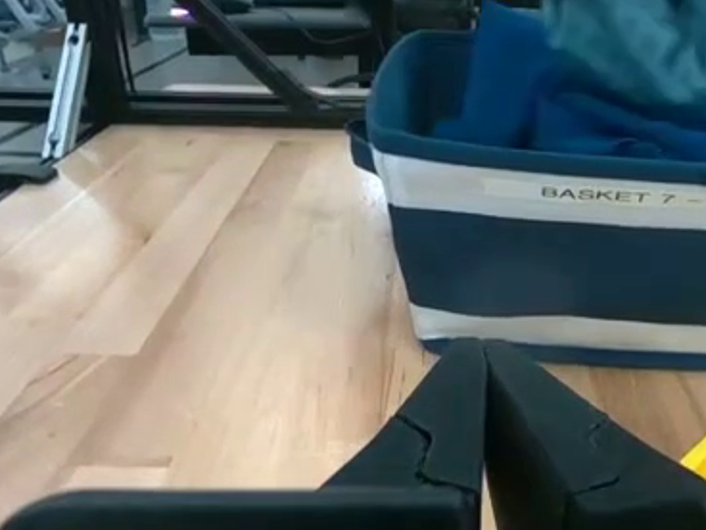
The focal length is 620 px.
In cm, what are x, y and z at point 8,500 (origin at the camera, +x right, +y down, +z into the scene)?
(-14.4, 10.0, 28.3)

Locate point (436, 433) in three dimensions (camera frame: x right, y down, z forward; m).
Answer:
(0.010, 0.019, 0.069)

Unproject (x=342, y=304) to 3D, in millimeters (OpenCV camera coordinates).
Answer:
(-5, 25, 401)

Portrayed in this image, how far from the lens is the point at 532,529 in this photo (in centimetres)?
7.6

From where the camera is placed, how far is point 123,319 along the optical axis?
39.6cm

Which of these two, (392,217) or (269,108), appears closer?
(392,217)

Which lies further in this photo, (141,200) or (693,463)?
(141,200)

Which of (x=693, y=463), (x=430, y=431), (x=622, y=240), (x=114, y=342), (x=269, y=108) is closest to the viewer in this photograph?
(x=430, y=431)

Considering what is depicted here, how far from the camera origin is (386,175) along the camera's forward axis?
10.92 inches

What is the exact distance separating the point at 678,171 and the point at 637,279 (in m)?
0.063

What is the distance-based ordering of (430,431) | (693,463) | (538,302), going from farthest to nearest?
(538,302)
(693,463)
(430,431)

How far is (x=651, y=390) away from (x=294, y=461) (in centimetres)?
19.0

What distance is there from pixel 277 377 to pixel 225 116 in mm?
450

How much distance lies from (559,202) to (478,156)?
0.138 feet

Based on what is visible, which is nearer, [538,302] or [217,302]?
[538,302]

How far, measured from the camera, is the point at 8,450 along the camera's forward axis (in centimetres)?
30.8

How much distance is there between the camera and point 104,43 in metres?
0.691

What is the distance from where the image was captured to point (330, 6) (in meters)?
1.069

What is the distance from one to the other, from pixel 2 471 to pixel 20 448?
0.045 feet

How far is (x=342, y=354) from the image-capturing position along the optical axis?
0.356 meters

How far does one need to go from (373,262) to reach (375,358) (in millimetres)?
107

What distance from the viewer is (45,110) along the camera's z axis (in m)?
0.743

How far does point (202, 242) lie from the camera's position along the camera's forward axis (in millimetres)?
479
